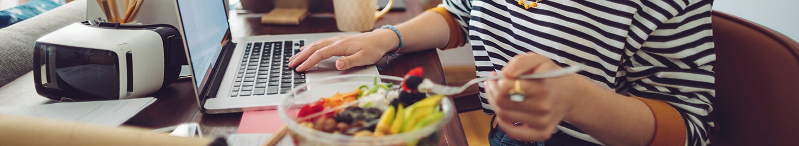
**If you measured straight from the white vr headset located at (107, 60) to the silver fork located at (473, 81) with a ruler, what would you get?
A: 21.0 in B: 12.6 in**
A

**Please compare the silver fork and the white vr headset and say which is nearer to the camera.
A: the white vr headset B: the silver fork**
B

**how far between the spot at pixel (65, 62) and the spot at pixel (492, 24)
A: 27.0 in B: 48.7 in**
A

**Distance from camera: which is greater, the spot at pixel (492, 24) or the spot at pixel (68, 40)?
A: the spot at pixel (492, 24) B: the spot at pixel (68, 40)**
A

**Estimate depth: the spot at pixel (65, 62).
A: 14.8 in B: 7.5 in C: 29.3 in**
C

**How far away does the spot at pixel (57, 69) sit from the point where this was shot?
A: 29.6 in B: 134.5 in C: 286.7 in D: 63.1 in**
A

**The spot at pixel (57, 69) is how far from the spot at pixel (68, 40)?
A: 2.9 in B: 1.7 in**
B

